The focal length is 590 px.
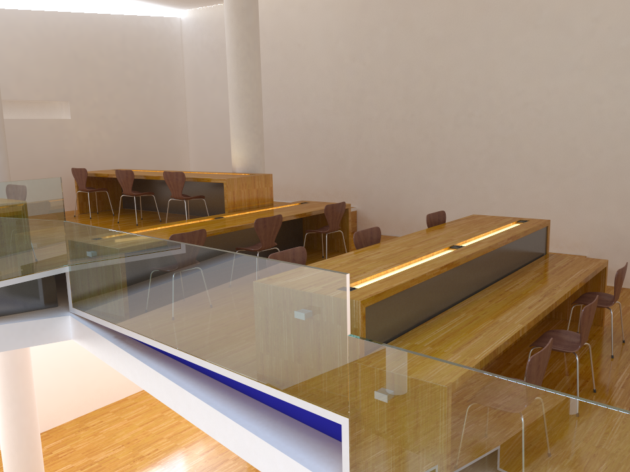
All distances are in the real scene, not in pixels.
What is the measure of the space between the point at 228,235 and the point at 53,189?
81.0 inches

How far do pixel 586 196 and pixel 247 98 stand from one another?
4.15 metres

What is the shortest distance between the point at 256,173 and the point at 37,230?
124 inches

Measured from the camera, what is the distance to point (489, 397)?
8.09 feet

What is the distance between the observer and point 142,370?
4372 mm

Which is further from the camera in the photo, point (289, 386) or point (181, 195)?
point (181, 195)

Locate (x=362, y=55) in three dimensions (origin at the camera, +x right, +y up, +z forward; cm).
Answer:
(65, 249, 810)

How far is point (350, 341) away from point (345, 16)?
6.34 meters

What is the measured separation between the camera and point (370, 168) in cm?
829

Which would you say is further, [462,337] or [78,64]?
[78,64]

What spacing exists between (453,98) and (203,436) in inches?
235

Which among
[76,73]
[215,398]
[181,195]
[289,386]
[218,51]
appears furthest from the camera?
[218,51]

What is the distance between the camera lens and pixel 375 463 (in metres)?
2.97

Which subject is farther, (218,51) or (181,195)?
(218,51)

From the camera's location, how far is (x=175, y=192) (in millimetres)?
6775

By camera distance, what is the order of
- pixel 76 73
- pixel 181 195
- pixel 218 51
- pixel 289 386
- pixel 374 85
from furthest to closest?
pixel 218 51, pixel 76 73, pixel 374 85, pixel 181 195, pixel 289 386

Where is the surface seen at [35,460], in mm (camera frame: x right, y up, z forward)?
(-3292, -2643, 6887)

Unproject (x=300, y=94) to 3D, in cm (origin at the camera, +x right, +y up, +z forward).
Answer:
(-22, 215, 887)

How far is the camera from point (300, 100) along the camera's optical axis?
8.88 metres

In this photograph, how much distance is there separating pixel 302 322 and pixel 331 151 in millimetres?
5762

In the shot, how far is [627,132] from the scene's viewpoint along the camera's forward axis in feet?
20.4

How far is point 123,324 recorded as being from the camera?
4.57m

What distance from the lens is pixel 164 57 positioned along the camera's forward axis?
33.0ft
